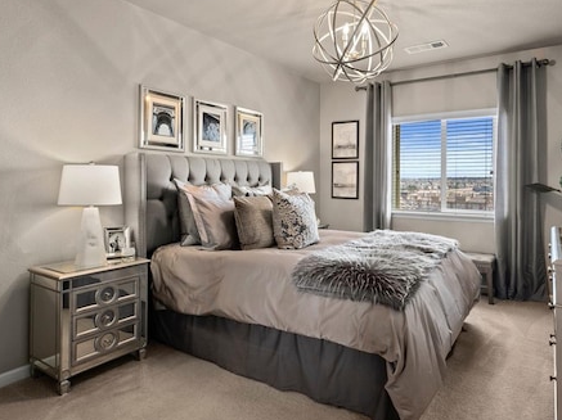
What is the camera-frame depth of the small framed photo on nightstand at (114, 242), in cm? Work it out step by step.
Opposite edges: (115, 226), (115, 258)
Actual size across the line of sight ≈ 22.7 cm
Size in the image = 258 - 226 = 32 px
Focal length ≈ 390 px
Distance from the camera = focal length * actual size / size in the image = 390 * 22.7 / 32 = 276.7 cm
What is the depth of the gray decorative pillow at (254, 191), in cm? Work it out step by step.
Opposite edges: (231, 191), (272, 190)
Actual size across the line of sight ≈ 35.9 cm
Size in the image = sqrt((272 - 231)^2 + (191 - 190)^2) = 41 px
Distance from the camera = focal length * actual size / size in the image = 390 * 35.9 / 41 = 341.5 cm
